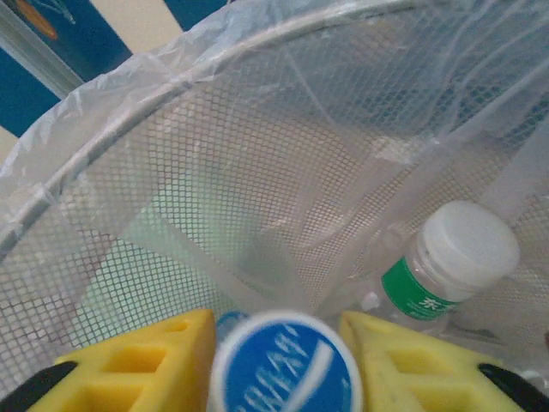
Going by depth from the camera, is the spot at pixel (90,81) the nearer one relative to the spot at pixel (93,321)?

Yes.

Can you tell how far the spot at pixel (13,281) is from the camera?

128 millimetres.

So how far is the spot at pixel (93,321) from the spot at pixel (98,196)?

63 millimetres.

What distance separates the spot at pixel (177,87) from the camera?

135 millimetres.

